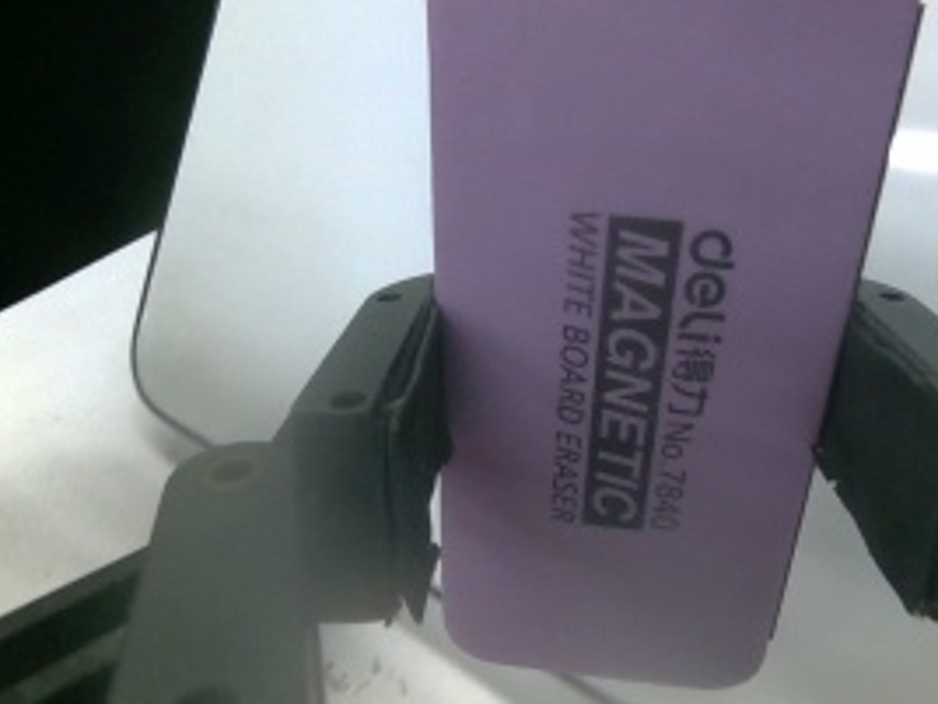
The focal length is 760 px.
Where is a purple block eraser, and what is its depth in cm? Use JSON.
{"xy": [673, 43], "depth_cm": 7.1}
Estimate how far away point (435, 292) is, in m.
0.085
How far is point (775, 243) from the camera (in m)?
0.078
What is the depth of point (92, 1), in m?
1.012
